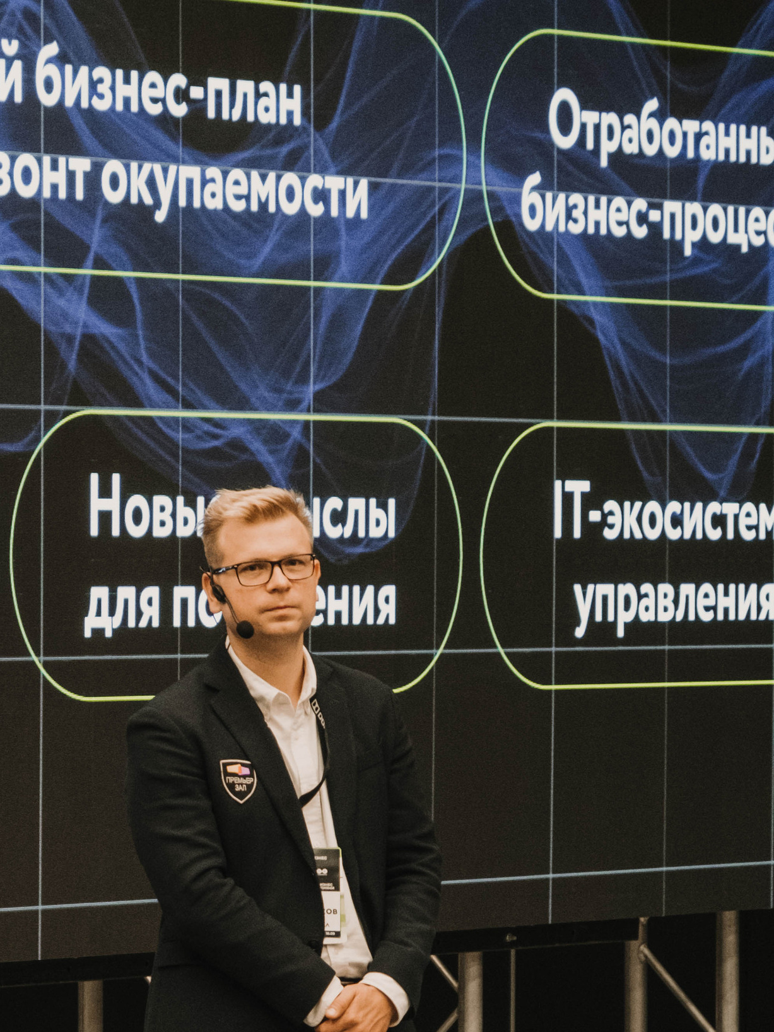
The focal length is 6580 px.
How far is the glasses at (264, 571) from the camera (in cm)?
1108.0
